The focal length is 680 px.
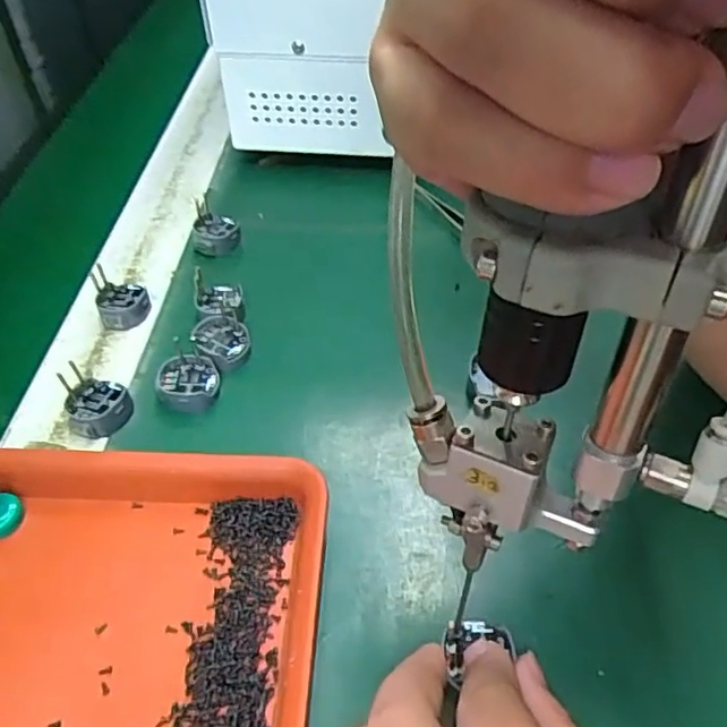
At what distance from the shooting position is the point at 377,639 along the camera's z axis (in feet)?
0.812

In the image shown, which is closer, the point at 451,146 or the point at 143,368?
the point at 451,146

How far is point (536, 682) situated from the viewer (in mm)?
216

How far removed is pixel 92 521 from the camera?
0.278m

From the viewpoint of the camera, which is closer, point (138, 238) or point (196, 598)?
point (196, 598)

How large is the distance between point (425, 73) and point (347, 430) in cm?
21.1

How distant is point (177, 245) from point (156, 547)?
8.00 inches

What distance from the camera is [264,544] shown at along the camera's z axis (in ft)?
0.875

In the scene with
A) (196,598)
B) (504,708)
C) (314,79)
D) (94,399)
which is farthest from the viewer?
(314,79)

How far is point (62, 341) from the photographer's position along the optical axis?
1.159 feet

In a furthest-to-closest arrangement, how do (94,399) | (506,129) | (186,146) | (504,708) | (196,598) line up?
(186,146)
(94,399)
(196,598)
(504,708)
(506,129)

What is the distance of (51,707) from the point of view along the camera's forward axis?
0.229 meters

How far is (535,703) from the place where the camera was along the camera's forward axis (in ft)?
0.681

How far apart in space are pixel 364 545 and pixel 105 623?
0.327 feet

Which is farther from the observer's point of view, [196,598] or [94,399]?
[94,399]

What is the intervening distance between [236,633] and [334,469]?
3.20 inches

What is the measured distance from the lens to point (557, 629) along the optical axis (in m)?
0.246

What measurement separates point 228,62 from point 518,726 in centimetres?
37.9

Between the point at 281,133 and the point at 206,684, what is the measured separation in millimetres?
331

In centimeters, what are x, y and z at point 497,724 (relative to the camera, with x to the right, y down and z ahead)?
(3.4, 9.1, 17.2)

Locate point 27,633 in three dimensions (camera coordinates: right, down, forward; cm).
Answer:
(-12.1, 9.7, 24.5)

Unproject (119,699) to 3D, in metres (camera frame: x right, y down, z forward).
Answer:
(-0.083, 0.114, 0.231)

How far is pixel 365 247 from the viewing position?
0.403 m
